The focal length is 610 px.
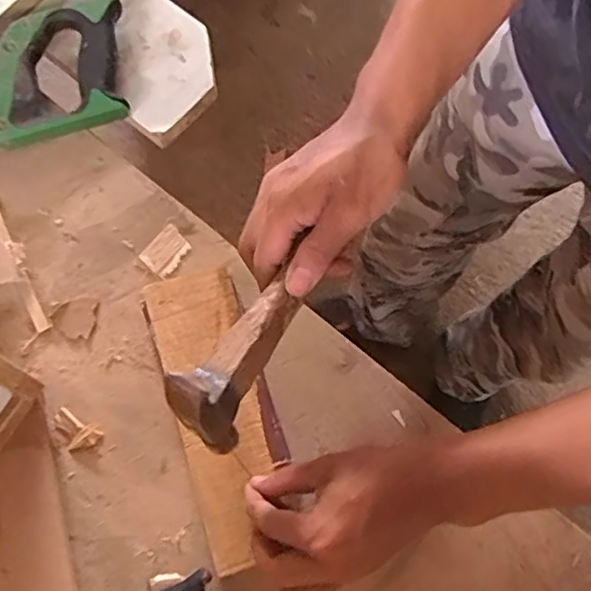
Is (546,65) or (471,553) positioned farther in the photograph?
(546,65)

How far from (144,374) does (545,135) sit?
41.3 centimetres

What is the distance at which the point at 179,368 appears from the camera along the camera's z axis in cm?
48.2

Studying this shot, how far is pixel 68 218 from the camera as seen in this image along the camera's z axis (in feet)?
1.809

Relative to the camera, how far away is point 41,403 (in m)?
0.486

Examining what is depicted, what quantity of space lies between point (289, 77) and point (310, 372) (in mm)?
1365

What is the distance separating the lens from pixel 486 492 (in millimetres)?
375

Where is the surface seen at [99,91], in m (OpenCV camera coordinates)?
(-0.177, -0.182, 0.565)

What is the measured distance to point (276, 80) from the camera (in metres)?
1.681

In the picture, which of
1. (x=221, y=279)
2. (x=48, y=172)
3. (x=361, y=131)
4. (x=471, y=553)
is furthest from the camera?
(x=48, y=172)

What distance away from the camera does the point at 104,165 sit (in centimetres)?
56.6

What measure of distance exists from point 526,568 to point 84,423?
0.355 m

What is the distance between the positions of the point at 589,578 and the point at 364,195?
321mm

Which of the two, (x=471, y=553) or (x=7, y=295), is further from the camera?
(x=7, y=295)

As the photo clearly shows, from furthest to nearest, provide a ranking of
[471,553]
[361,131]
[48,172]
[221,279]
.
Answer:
[48,172] → [221,279] → [471,553] → [361,131]

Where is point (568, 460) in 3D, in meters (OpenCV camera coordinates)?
(0.159, 0.097, 0.354)

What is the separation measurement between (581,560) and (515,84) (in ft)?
1.324

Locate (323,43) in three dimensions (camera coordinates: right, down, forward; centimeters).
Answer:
(7.5, -67.9, 171.5)

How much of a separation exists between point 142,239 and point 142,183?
55mm

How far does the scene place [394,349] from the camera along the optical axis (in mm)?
1272

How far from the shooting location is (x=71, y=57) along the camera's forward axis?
2.017 ft

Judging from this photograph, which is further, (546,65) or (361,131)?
(546,65)

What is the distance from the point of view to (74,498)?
18.63 inches
